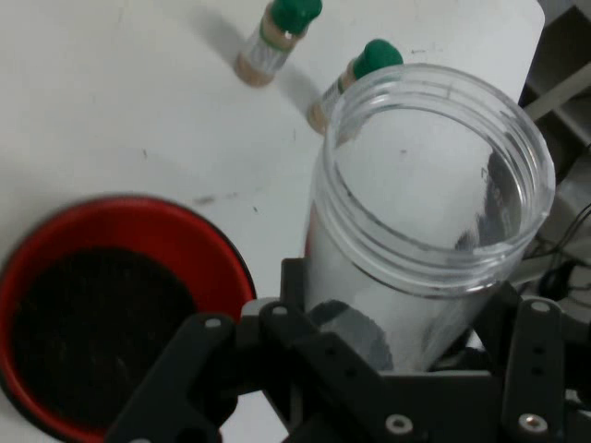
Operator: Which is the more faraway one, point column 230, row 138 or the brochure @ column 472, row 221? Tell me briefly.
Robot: I can't tell, because I don't see any brochure.
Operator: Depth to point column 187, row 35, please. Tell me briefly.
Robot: From the viewpoint of this photo, point column 187, row 35 is 0.493 m away.
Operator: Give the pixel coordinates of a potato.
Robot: The camera can't see the potato from here.
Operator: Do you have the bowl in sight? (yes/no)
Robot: yes
